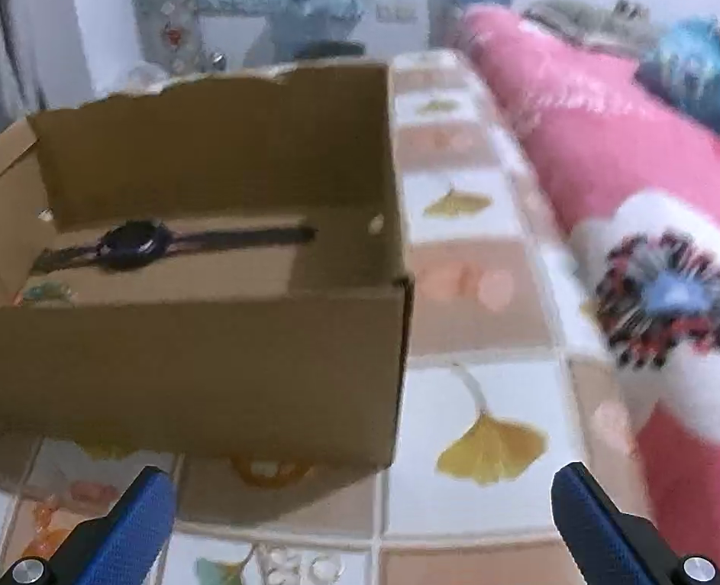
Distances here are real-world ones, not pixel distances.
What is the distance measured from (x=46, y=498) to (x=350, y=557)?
0.495 ft

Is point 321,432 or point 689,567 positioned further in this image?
point 321,432

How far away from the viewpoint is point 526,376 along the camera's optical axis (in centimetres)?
21.7

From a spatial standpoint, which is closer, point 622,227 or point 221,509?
point 221,509

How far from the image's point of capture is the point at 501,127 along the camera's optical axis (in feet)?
1.406

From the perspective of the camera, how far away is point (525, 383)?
21.4 centimetres

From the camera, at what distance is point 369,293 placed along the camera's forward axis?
108 millimetres

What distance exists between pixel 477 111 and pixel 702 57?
405 mm

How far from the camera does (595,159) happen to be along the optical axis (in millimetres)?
358

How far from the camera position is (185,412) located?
16.0 cm

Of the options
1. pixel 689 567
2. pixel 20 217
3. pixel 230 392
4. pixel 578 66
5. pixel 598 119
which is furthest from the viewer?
pixel 578 66

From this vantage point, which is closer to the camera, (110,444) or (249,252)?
(110,444)

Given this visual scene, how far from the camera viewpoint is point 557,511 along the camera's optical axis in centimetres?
9.7

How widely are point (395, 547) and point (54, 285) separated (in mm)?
283

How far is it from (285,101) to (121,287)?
0.529ft

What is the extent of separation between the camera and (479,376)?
222mm

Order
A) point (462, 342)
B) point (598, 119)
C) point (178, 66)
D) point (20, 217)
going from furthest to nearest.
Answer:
point (178, 66) → point (598, 119) → point (20, 217) → point (462, 342)

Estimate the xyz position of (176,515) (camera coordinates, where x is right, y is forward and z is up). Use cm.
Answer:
(-8.0, 17.4, -9.4)

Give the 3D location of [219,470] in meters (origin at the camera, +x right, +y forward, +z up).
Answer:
(-0.063, 0.191, -0.078)

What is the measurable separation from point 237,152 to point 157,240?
0.082 m

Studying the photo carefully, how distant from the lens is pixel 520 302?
0.253 meters

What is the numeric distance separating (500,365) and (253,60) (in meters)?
2.201

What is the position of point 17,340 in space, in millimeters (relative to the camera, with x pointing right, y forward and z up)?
(-118, 130, -13)
